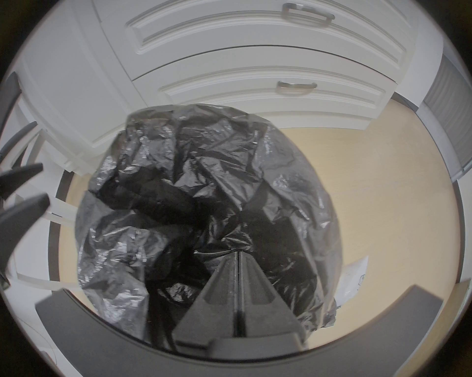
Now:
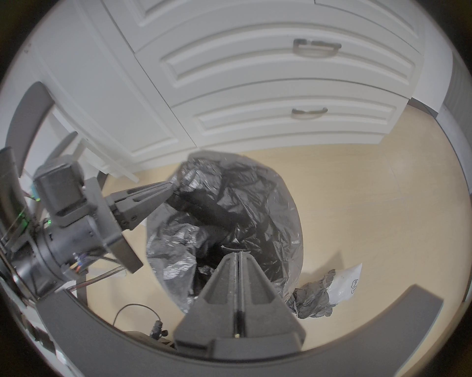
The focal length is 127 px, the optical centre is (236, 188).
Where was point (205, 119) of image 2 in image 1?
[173, 93]
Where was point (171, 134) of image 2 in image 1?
hidden
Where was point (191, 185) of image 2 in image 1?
[134, 163]
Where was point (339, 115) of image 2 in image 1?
[328, 94]
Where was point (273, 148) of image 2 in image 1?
hidden
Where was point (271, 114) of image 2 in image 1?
[252, 86]
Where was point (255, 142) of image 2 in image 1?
hidden
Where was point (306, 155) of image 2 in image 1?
[291, 139]
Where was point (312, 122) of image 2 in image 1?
[298, 99]
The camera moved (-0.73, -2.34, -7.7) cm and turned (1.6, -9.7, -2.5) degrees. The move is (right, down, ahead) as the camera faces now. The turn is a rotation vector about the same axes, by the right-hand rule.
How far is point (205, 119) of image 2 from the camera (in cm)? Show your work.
Same point in image 1: (173, 93)
Lens distortion: too large to triangulate
Depth by eye ≈ 35.9 cm
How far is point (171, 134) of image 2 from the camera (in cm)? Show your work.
Same point in image 1: hidden, so can't triangulate
Depth by eye ≈ 40.8 cm
